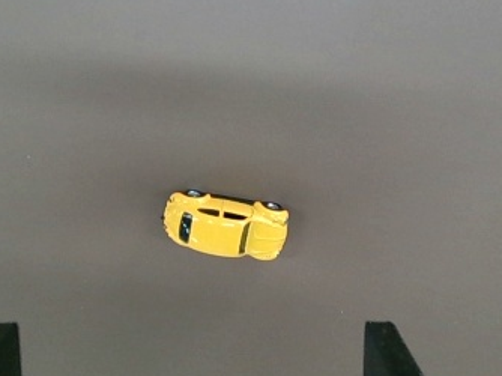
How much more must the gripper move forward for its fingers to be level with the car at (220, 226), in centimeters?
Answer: 31
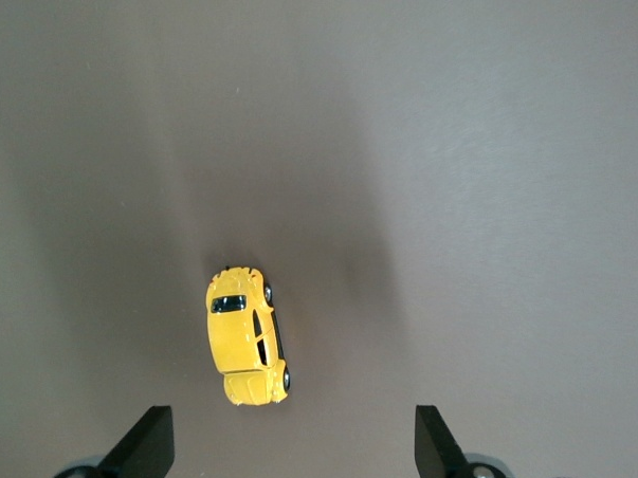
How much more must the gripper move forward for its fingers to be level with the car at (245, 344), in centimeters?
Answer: 11
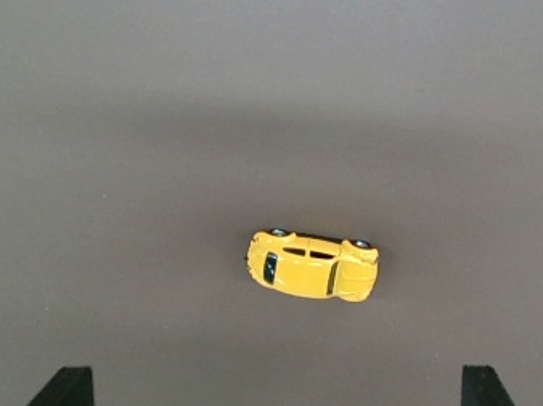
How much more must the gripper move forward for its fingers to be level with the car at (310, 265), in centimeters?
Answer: 32
